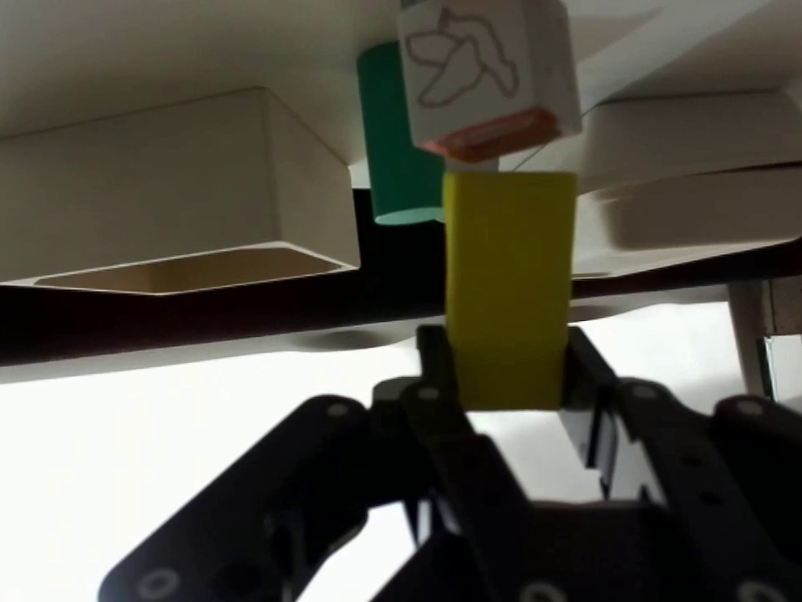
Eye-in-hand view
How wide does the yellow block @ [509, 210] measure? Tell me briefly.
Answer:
It measures about 2.9 cm.
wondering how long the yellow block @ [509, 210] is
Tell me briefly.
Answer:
It comes to about 5.7 cm.
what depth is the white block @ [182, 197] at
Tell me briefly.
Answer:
Approximately 24.4 cm.
